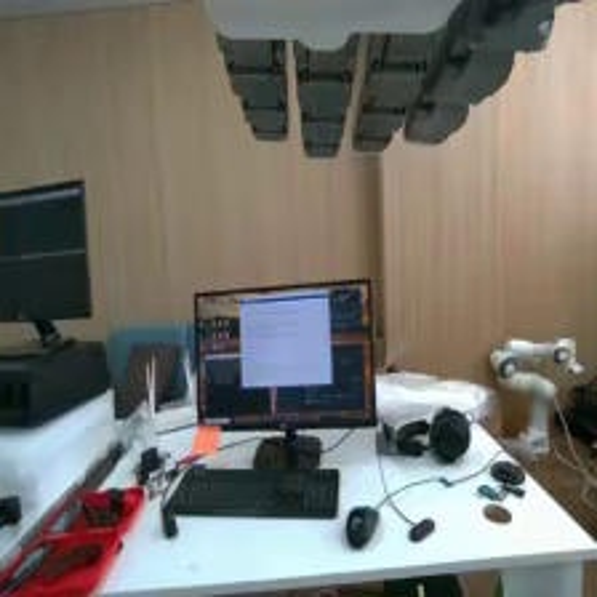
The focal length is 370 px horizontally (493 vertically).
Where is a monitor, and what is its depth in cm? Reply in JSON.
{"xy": [286, 358], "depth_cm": 108.9}
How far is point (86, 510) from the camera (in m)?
0.93
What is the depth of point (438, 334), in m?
2.64
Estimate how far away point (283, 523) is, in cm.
85.8
